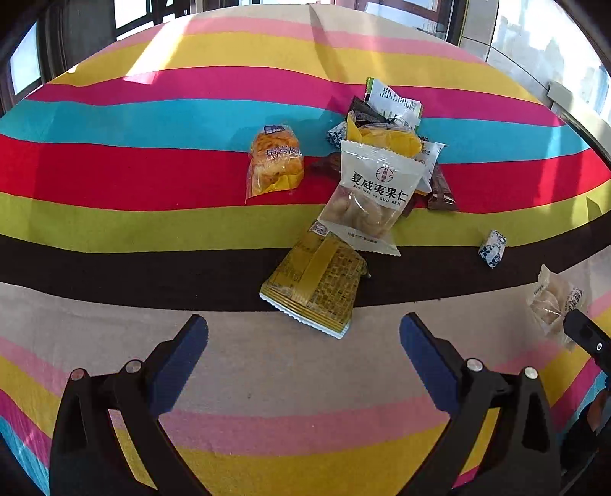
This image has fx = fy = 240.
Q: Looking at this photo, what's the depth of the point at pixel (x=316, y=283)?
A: roughly 4.7 in
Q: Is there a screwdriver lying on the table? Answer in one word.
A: No
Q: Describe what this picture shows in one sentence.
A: Several wrapped snacks and candies lie on a colourful striped cloth, with black gripper jaws visible at the bottom of the view.
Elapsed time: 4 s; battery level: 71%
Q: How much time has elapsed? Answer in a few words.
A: 4 s
